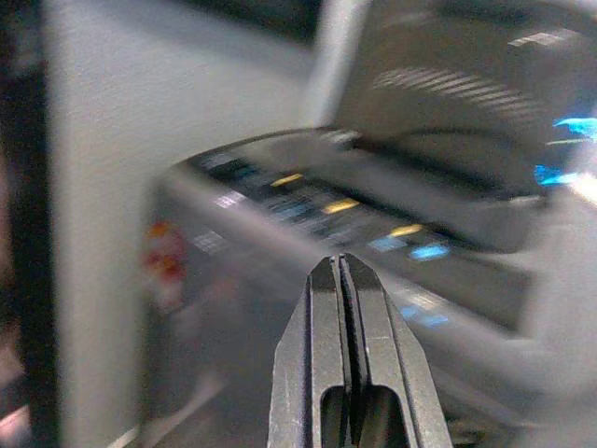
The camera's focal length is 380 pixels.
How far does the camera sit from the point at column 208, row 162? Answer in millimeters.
Roughly 427 mm
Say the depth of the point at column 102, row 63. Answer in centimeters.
Roughly 45.1 cm
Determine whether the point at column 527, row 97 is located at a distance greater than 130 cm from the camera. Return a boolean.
False
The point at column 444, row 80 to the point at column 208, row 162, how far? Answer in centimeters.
Roughly 43.4 cm
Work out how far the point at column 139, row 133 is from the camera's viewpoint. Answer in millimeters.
Roughly 526 mm
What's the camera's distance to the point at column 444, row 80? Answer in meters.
Roughly 0.630 m
